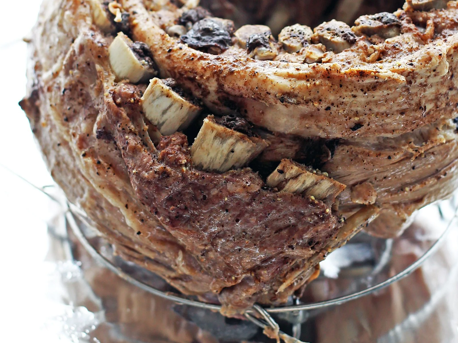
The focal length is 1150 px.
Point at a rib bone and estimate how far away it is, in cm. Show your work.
Pixel: (304, 181)
Edge pixels: (270, 173), (341, 191)
Apparent size = √((341 - 270)² + (191 - 173)²) = 73 px
True size ≈ 2.1 cm
Depth = focal length · true size / apparent size = 1150 · 2.1 / 73 = 33.1 cm
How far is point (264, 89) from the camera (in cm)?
32.7
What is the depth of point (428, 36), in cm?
34.0
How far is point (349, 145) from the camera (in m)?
0.337
